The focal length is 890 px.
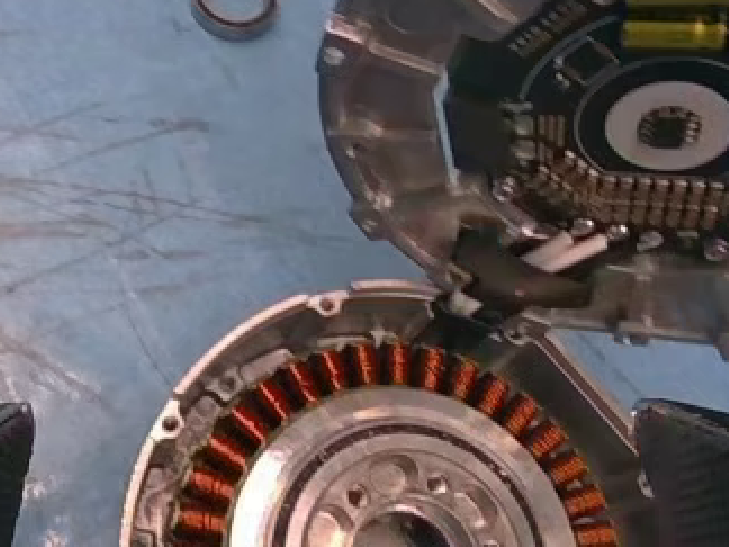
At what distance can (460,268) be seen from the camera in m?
0.151

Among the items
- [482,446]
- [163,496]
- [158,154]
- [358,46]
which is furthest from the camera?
[158,154]

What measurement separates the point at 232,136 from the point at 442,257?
74 millimetres

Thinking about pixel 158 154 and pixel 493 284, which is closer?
pixel 493 284

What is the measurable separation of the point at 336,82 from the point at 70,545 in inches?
3.83

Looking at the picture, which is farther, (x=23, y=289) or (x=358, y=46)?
(x=23, y=289)

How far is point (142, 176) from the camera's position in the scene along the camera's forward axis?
0.629ft

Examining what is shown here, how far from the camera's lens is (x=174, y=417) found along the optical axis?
14.0 centimetres

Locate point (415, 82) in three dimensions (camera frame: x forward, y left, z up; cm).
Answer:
(12.5, -0.6, 2.6)

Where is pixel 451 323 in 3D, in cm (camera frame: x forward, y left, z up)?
(16.3, -1.5, -0.9)

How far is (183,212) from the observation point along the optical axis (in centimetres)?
19.2

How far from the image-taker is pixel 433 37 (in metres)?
0.118

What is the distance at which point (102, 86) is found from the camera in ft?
0.646

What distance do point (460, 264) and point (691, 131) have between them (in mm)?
41

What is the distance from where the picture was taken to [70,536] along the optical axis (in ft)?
0.516

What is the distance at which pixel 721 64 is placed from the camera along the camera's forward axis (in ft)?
0.386

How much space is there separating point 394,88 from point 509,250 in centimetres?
3.7

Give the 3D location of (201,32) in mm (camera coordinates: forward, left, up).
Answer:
(212, 39, 57)

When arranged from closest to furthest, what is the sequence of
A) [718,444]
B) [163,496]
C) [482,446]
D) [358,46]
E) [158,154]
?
[718,444], [358,46], [163,496], [482,446], [158,154]

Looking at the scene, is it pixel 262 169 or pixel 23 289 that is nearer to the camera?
pixel 23 289

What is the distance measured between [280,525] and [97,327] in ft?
0.193

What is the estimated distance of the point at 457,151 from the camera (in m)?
0.137

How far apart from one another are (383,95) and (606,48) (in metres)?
0.029
